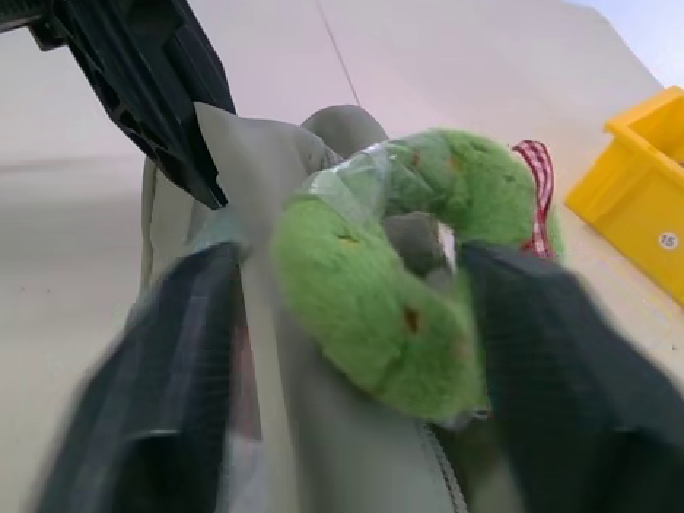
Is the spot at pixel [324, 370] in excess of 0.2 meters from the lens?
No.
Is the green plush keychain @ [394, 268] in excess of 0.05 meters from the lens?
Yes.
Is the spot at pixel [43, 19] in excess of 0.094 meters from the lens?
Yes.
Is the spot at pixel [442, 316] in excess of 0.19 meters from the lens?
No.
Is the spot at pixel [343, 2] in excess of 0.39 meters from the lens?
Yes.
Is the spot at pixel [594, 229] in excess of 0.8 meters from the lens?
No.
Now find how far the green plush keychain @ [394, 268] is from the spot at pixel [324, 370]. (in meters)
0.023 meters.
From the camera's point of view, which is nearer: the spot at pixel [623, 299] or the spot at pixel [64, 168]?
The spot at pixel [64, 168].
